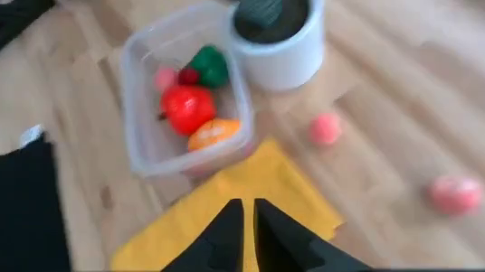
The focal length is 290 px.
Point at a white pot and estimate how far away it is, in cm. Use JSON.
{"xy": [280, 64], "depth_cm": 29.0}
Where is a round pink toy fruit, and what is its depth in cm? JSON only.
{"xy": [324, 126], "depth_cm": 28.6}
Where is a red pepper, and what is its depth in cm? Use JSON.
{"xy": [187, 108], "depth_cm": 31.7}
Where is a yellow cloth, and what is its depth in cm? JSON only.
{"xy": [264, 177], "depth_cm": 30.1}
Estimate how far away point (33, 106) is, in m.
0.49
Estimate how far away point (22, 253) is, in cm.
38.5
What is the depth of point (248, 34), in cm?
29.1
